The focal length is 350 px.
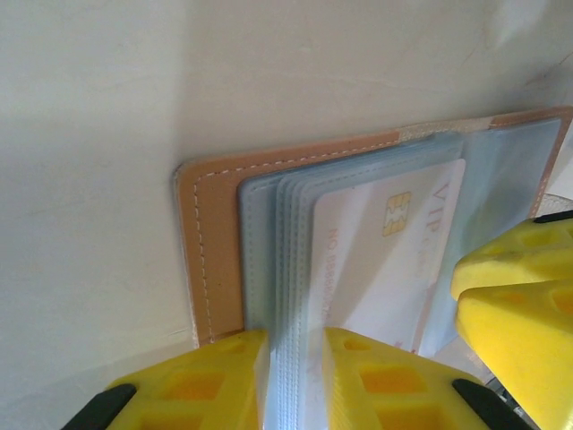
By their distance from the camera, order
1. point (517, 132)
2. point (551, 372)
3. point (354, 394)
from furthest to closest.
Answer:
point (517, 132) > point (551, 372) > point (354, 394)

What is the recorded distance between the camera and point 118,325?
7.5cm

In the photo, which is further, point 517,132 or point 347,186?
point 517,132

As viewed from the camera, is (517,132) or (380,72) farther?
(517,132)

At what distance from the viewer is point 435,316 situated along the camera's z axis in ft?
0.461

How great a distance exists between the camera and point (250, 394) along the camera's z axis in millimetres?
68

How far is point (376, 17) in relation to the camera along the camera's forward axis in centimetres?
8.0

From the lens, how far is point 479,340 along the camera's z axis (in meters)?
0.102

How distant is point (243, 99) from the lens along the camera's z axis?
0.070 metres

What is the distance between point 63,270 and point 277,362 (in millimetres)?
56

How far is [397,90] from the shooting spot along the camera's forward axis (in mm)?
93

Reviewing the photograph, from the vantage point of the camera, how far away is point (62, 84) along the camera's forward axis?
53 millimetres

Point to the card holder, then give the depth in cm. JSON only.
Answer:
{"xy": [211, 251], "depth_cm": 7.7}

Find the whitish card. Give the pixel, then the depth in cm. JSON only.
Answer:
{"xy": [386, 269], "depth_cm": 9.8}

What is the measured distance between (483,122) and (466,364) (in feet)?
0.567

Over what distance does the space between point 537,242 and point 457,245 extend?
0.026 meters

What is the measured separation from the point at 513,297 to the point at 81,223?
10.6 centimetres

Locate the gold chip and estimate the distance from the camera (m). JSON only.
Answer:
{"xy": [396, 213], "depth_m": 0.091}

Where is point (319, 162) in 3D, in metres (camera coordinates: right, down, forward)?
(0.008, -0.012, 0.085)

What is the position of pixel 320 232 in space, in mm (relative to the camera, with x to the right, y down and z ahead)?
(7, 4, 76)
